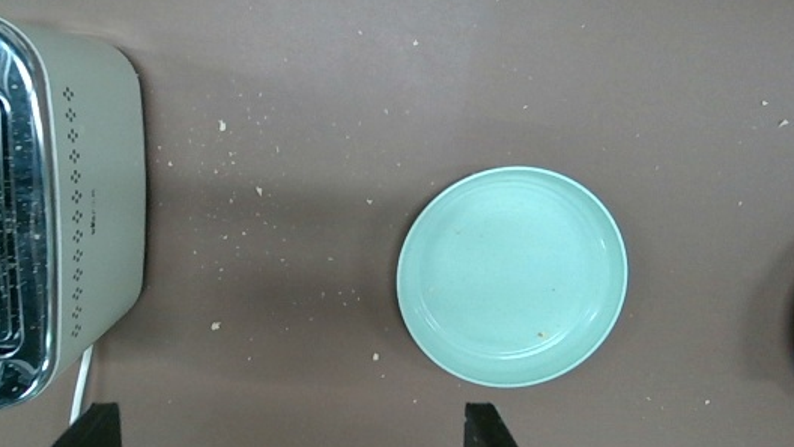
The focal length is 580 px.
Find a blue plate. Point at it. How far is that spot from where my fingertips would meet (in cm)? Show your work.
Where the fingertips would meet: pixel (294, 414), depth: about 16.4 cm
Blue plate: pixel (512, 271), depth: about 52.0 cm
Forward = object depth - fingertip depth = 52.0 - 16.4 = 35.6 cm
Right of the fingertips: about 17.2 cm
Down from the fingertips: about 0.7 cm
Straight-line distance = sqrt(forward^2 + right^2 + down^2) = sqrt(35.6^2 + 17.2^2 + 0.7^2) = 39.5 cm
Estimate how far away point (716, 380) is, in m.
0.534
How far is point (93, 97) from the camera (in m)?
0.402
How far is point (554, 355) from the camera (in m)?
0.527
